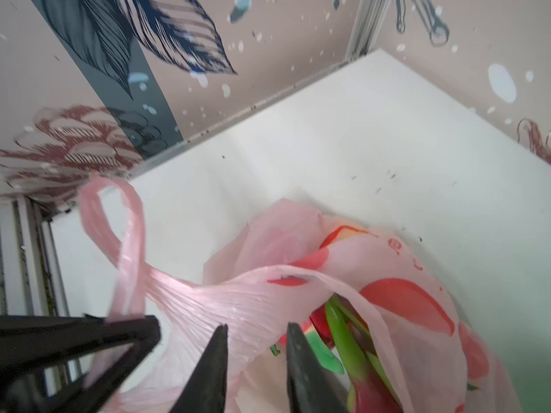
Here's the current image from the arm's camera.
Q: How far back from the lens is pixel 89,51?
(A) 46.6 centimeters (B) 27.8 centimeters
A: B
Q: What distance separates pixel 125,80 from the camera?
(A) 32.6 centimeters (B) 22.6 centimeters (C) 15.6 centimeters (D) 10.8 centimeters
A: A
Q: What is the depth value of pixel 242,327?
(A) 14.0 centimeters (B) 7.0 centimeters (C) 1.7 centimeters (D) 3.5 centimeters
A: A
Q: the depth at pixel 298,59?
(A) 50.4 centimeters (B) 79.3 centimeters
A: A
